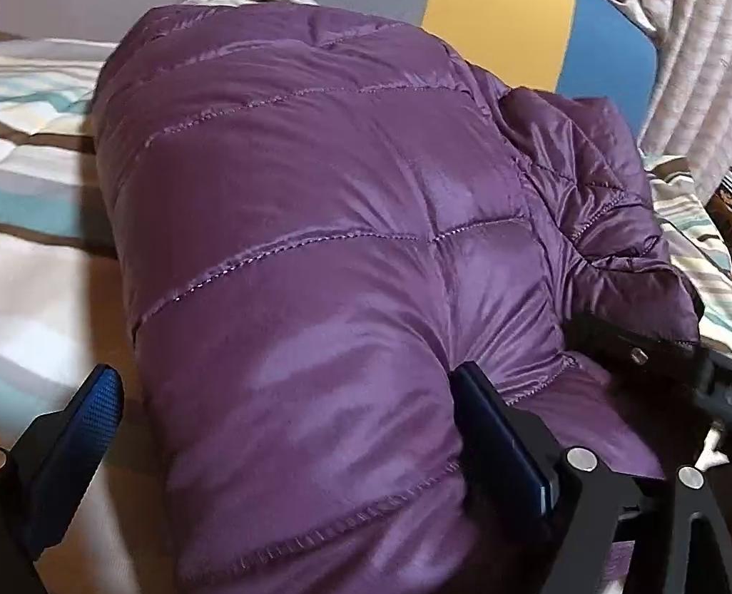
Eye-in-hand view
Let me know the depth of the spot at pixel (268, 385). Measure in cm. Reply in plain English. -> The photo places the spot at pixel (268, 385) at a depth of 8.9 centimeters.
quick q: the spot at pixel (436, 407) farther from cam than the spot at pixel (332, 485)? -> yes
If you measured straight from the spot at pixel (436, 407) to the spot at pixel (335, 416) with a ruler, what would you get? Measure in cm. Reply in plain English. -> The real-world distance between the spot at pixel (436, 407) and the spot at pixel (335, 416) is approximately 2.8 centimeters.
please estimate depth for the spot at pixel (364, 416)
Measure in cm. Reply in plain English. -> The spot at pixel (364, 416) has a depth from the camera of 9.2 centimeters.
